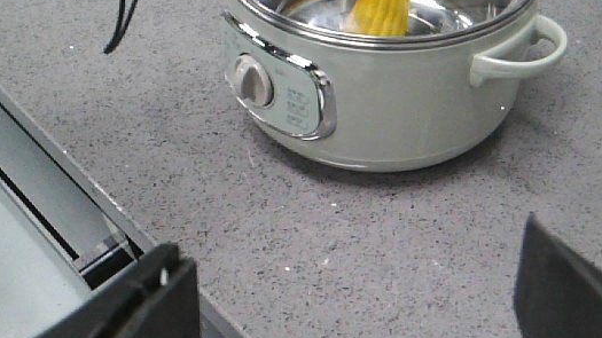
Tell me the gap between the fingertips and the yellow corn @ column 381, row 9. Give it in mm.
The fingertips are 362 mm from the yellow corn @ column 381, row 9.
